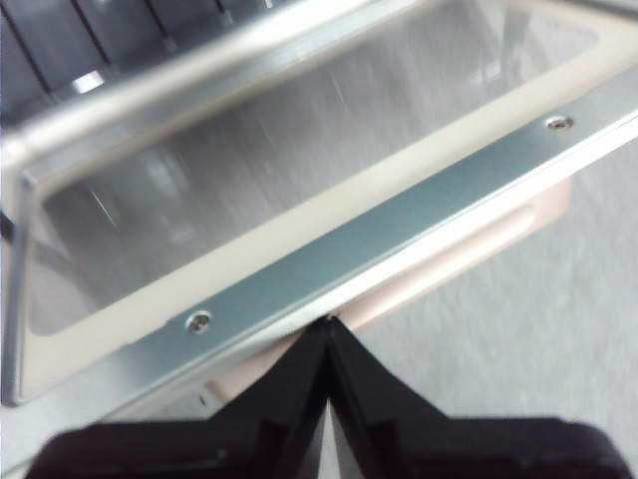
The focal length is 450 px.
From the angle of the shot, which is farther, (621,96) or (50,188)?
(50,188)

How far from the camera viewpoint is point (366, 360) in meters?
0.101

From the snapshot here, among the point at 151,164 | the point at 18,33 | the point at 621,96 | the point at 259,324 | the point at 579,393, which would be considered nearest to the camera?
the point at 259,324

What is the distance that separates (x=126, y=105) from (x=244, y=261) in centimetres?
17.6

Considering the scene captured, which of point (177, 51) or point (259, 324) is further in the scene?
point (177, 51)

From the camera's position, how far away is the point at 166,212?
0.212 m

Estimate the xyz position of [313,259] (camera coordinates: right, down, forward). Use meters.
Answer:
(-0.004, 0.006, 0.129)

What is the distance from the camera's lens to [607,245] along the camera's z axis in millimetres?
296

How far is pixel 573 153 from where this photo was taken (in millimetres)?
130

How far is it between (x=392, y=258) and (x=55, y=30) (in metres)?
0.258

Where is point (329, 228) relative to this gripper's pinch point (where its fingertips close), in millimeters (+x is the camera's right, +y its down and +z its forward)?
(0, -33, 18)

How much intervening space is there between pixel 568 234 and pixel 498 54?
0.474ft

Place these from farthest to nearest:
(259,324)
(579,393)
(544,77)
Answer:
(579,393), (544,77), (259,324)

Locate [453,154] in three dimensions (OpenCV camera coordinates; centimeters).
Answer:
(4.2, -2.8, 15.0)

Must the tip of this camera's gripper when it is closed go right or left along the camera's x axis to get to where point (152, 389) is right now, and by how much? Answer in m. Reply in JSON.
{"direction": "left", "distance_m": 0.044}

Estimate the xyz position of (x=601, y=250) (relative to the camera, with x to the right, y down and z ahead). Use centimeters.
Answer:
(17.9, 0.7, 29.6)

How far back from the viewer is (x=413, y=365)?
281 millimetres

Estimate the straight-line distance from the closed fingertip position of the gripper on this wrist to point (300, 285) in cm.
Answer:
1.9

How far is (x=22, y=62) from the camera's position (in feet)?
0.857

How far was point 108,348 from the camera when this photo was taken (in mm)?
135

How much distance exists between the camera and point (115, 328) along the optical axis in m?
0.141

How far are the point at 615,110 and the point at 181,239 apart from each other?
0.164 metres

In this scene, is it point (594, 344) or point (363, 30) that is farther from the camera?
point (594, 344)

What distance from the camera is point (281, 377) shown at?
94 mm

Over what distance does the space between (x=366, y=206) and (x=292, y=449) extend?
84mm

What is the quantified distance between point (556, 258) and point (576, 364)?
6.9 cm

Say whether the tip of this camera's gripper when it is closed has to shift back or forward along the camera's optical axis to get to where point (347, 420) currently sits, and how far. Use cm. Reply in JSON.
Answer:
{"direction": "back", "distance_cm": 3.3}
